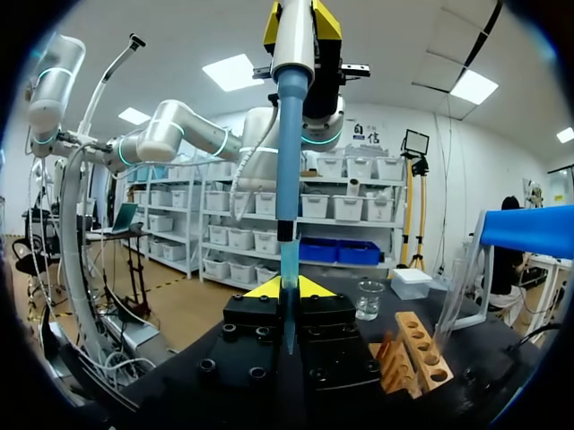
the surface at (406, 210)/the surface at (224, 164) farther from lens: The surface at (224, 164)
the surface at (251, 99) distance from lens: 2.5 m
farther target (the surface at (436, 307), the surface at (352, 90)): The surface at (352, 90)
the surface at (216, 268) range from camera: 2.1 m
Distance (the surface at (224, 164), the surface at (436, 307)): 2.4 m
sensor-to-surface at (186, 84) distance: 1.9 m
